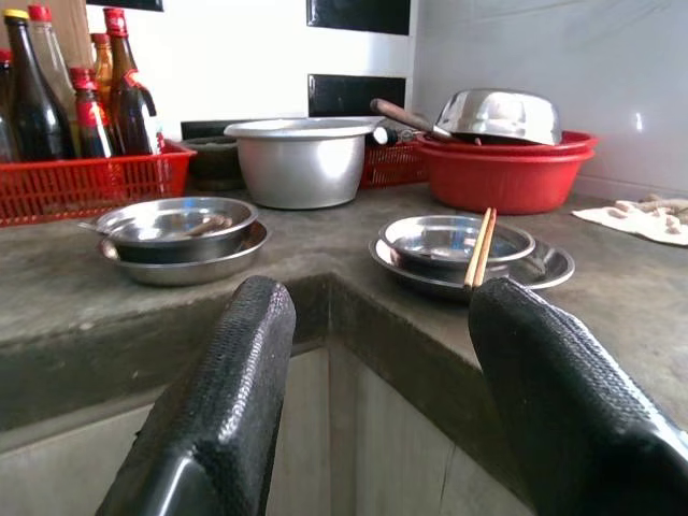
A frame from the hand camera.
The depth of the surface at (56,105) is 619 mm.
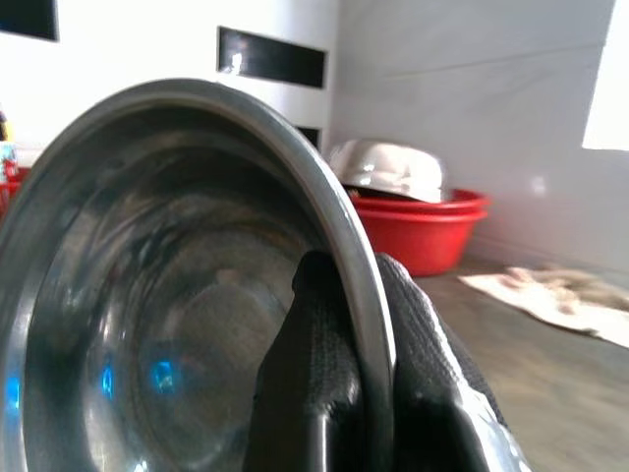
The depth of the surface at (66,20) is 735 mm.
